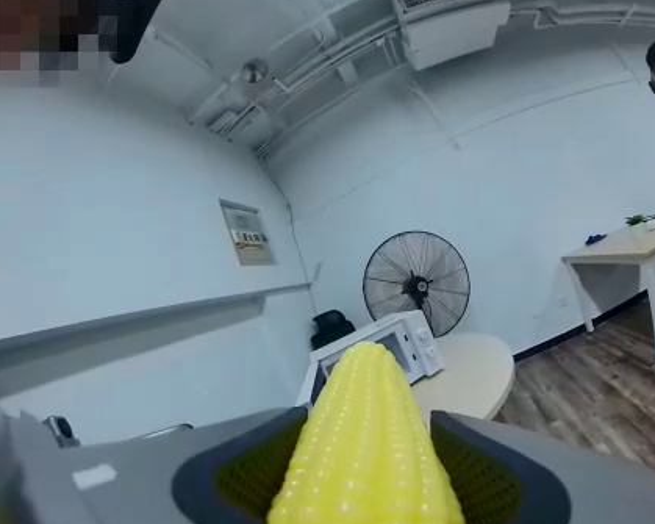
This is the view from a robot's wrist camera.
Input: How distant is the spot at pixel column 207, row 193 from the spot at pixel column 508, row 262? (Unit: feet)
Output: 8.1 feet
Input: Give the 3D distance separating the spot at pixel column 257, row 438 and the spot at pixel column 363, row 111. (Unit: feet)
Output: 9.0 feet
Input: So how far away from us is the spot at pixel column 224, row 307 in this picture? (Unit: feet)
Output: 5.0 feet
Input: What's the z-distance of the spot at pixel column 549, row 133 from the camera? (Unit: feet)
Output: 5.0 feet
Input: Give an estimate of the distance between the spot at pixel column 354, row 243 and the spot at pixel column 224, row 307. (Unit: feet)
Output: 4.2 feet
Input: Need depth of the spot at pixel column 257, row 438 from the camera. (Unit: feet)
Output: 0.2 feet
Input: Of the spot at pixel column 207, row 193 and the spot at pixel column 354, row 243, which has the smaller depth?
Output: The spot at pixel column 207, row 193
